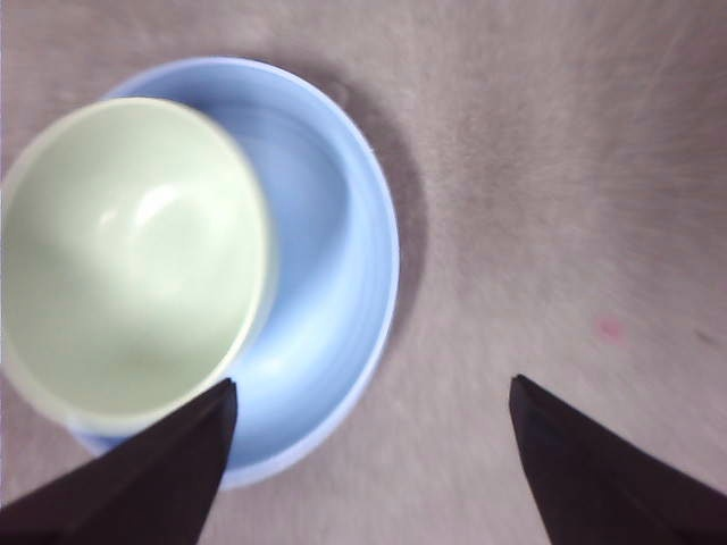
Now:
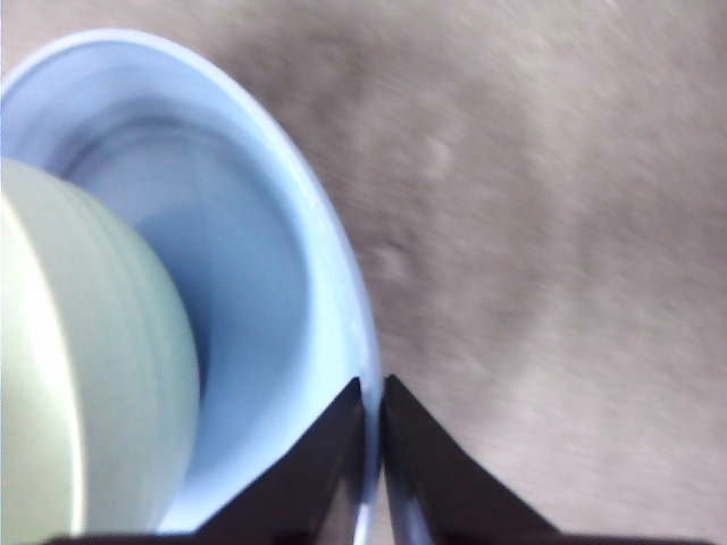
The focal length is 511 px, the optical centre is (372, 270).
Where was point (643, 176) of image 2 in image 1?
[478, 103]
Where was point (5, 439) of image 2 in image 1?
out of view
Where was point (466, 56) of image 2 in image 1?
[357, 24]
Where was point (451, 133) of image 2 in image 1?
[349, 79]
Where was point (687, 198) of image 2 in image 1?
[506, 116]
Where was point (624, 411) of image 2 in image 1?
[474, 259]
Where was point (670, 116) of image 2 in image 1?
[493, 63]
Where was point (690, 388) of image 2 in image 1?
[513, 238]
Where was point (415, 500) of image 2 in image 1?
on the gripper
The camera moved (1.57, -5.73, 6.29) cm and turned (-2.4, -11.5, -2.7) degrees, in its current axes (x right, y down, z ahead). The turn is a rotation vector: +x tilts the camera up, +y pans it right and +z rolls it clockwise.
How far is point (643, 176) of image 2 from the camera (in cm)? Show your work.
Same point in image 1: (478, 103)
Lens distortion: small
Corrected for the turn = (478, 103) rotated by (2.4, 11.5, 2.7) degrees = (603, 75)
Disparity in y = 75 - 176 = -101 px
Pixels from centre = 75 - 270 = -195 px
Depth = (focal length × move down - pixels from centre × move ahead) / disparity = (511 × (-5.73) - (-195) × 6.29) / (-101) = (-2928.03 - (-1226.55)) / (-101) = -1701.48 / (-101) = 16.8 cm
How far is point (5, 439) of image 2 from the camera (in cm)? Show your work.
Same point in image 1: out of view, so can't triangulate
Depth by eye ≈ 18.1 cm
